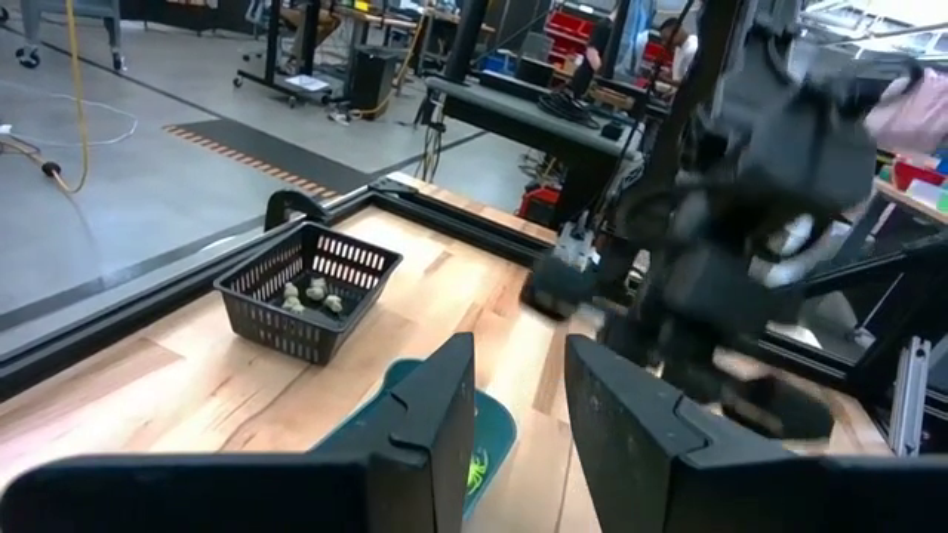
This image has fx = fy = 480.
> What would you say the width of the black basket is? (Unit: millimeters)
114 mm
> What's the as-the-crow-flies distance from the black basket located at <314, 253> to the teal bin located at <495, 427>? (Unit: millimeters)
285 mm
